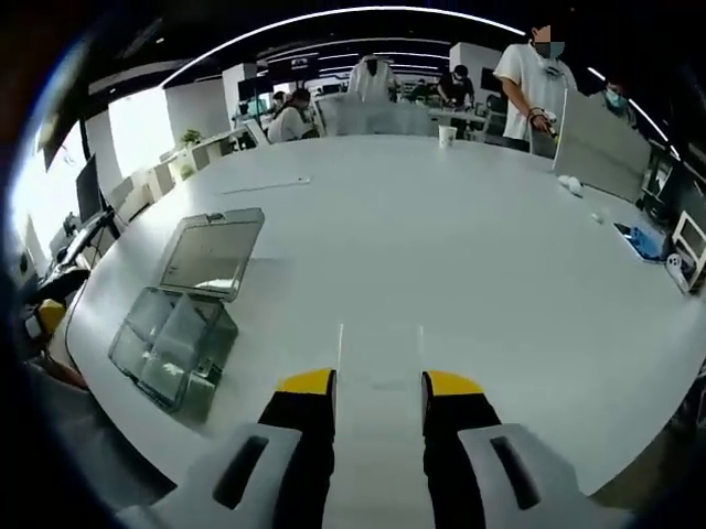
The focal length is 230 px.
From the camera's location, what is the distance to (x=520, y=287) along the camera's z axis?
9.56 inches

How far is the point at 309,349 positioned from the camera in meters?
0.20

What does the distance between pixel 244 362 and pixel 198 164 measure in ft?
14.19

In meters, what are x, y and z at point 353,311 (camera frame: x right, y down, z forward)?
(-0.017, 0.043, 0.232)

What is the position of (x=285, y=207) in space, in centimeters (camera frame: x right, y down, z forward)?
(-16.4, -11.6, 41.4)

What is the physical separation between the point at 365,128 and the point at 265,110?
11.168ft

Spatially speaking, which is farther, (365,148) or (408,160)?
(365,148)

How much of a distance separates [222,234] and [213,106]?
654.5cm

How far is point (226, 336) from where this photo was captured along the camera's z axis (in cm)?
18.8

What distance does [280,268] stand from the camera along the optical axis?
28.4 centimetres

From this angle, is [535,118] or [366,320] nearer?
[366,320]

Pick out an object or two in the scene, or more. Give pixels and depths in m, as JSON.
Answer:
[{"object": "white worktop", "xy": [441, 243], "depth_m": 0.311}]

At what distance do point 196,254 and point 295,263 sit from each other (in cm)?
13.4

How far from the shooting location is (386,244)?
31.2cm

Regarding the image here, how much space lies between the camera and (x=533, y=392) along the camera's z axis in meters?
0.15

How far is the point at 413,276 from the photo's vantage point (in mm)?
266

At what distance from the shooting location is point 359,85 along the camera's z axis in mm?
1764

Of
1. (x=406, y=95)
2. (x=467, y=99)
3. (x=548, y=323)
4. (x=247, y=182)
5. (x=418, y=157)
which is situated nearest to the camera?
(x=548, y=323)
